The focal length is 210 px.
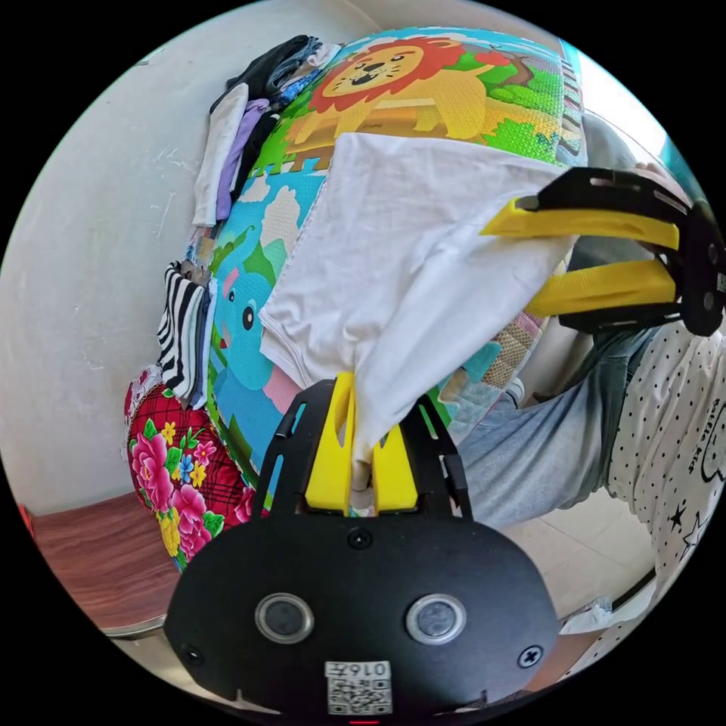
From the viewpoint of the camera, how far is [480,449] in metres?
0.39

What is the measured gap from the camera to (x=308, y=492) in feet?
0.20

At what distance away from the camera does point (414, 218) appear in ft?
0.67

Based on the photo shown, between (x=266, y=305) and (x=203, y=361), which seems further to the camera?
(x=203, y=361)

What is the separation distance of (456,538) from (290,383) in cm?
35.5

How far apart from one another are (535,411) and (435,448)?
48.7 cm

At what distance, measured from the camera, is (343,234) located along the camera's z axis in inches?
10.02

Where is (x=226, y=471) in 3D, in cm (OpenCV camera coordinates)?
(-39.3, 28.1, 48.0)

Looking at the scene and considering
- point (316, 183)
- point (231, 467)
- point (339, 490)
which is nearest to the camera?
point (339, 490)

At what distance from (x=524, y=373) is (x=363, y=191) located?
0.82 m

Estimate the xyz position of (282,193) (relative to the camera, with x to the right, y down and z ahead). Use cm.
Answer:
(-17.2, -36.1, 32.5)

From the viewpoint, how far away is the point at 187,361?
492 mm

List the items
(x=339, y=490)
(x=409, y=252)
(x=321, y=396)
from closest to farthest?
1. (x=339, y=490)
2. (x=321, y=396)
3. (x=409, y=252)

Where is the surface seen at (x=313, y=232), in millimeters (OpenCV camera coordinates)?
(-82, -213, 281)

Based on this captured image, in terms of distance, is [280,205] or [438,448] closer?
[438,448]

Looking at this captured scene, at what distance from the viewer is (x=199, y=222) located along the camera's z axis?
0.42 meters

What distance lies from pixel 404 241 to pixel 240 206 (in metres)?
0.53

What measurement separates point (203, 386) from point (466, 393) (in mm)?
746

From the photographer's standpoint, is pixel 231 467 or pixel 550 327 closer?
pixel 231 467

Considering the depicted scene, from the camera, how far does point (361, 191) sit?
22.7 centimetres

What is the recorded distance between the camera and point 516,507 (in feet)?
0.93

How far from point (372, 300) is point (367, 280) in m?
0.03

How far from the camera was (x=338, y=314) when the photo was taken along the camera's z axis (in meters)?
0.28
